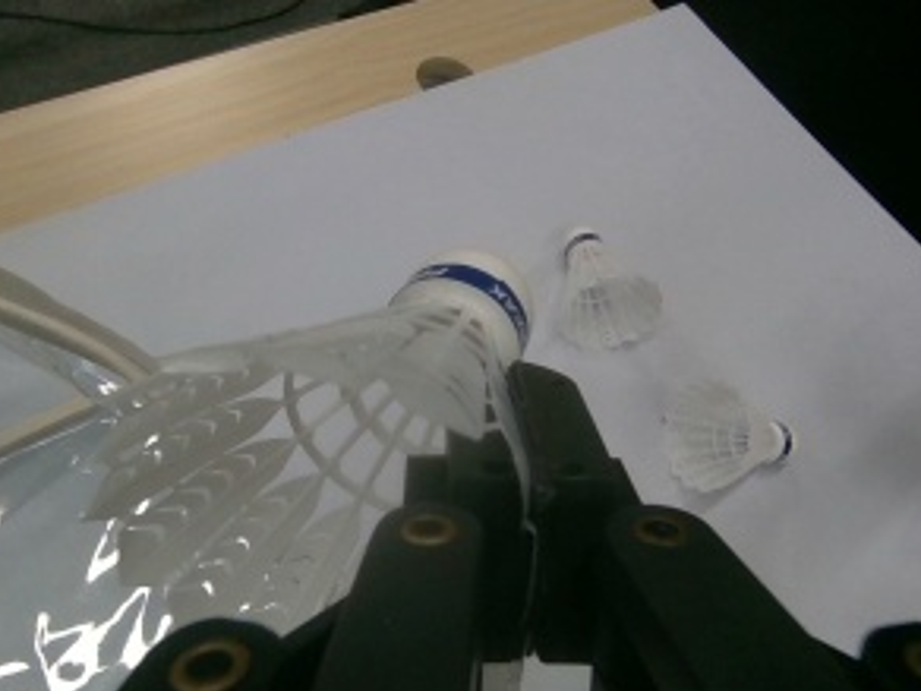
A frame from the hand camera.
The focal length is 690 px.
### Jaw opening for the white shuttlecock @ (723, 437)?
59 millimetres

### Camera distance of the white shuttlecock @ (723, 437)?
425 millimetres

